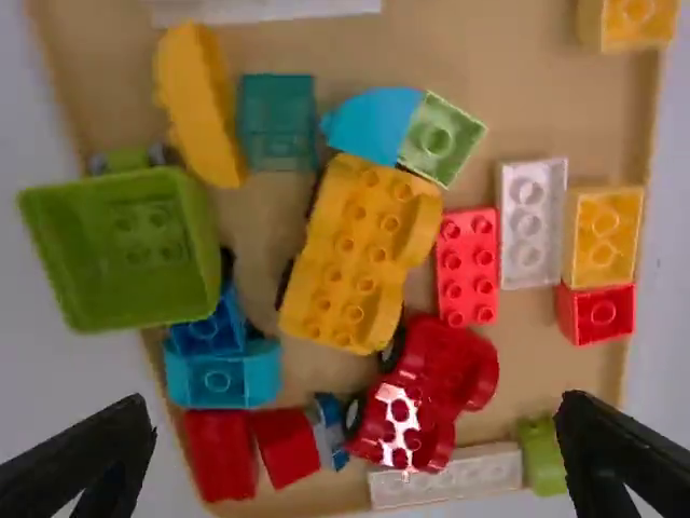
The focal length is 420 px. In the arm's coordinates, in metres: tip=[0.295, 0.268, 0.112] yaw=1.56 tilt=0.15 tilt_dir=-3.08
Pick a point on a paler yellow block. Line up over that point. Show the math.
Paler yellow block: at (374, 221)
Going straight down, the gripper lands at: (358, 265)
Error right in the image: about 0.008 m
Error up in the image: about 0.020 m
Image right, in the arm's axes = (cos(yaw), sin(yaw)) = (cos(1.56), sin(1.56)) = (0.011, 1.000)
Image up, in the arm's axes = (-sin(yaw), cos(yaw)) = (-1.000, 0.011)
Move = error right * image right + error up * image up = 0.008 * (0.011, 1.000) + 0.020 * (-1.000, 0.011) = (-0.020, 0.008) m
Goal = tip + move = (0.295, 0.268) + (-0.020, 0.008) = (0.275, 0.276) m
Distance to move = sqrt((-0.020)^2 + 0.008^2) = 0.022 m
Already lined up (within 0.02 m)? 0.022 >= 0.02, so no
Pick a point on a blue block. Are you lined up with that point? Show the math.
Blue block: at (368, 126)
Going straight down, the gripper lands at: (358, 265)
Error right in the image: about 0.004 m
Error up in the image: about 0.062 m
Image right, in the arm's axes = (cos(yaw), sin(yaw)) = (cos(1.56), sin(1.56)) = (0.011, 1.000)
Image up, in the arm's axes = (-sin(yaw), cos(yaw)) = (-1.000, 0.011)
Move = error right * image right + error up * image up = 0.004 * (0.011, 1.000) + 0.062 * (-1.000, 0.011) = (-0.062, 0.005) m
Goal = tip + move = (0.295, 0.268) + (-0.062, 0.005) = (0.233, 0.273) m
Distance to move = sqrt((-0.062)^2 + 0.005^2) = 0.062 m
Lined up (within 0.02 m)? 0.062 >= 0.02, so no
